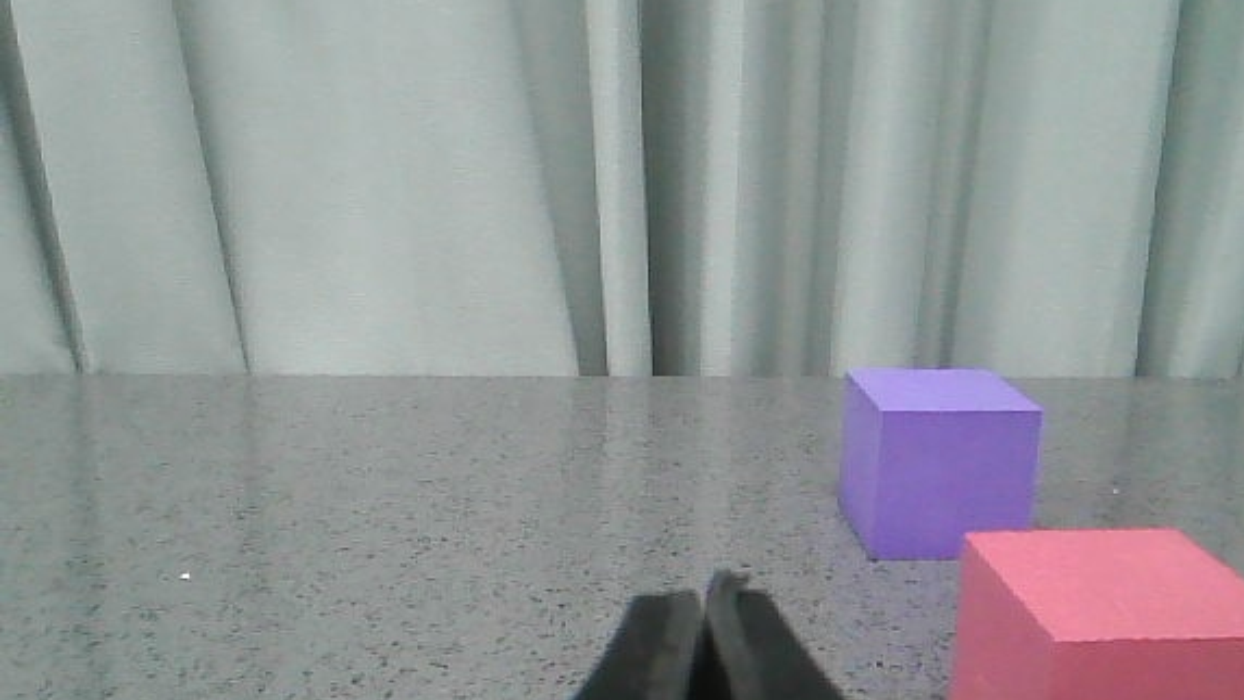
Point to the purple cube, then give the depth in m.
(938, 459), 0.40 m

Can the camera see the pink-red cube right now? True or false?
True

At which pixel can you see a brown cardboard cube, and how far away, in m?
Brown cardboard cube not visible

